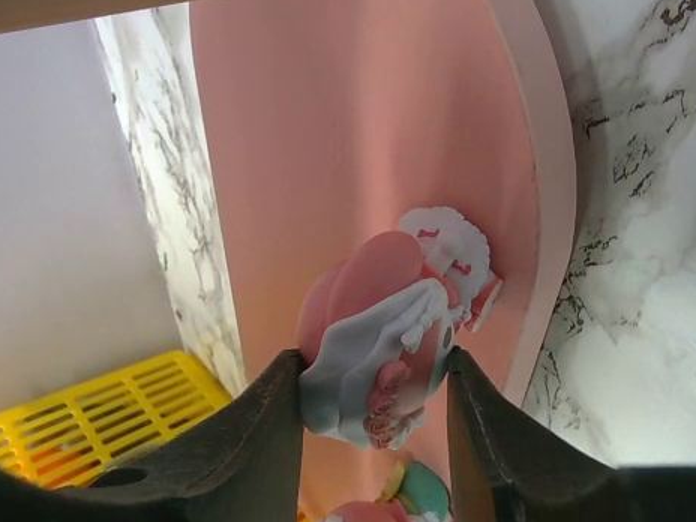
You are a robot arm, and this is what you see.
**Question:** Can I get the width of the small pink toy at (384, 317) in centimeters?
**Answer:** 3.5

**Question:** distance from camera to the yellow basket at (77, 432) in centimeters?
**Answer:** 49.0

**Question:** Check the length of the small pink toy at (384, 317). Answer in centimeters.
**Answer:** 6.7

